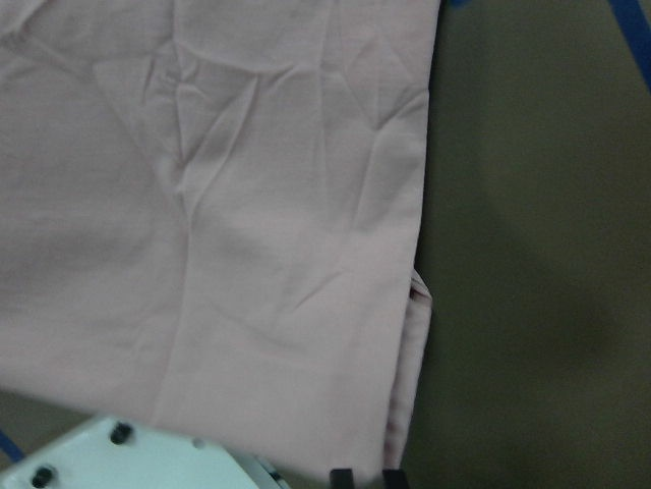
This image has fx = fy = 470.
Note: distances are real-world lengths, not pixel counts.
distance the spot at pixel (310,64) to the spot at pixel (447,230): 0.097 meters
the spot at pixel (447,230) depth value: 0.221 meters
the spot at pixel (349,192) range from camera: 0.217 meters
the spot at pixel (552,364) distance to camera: 0.236 meters
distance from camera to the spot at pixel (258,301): 0.227 meters
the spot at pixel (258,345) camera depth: 0.230 meters
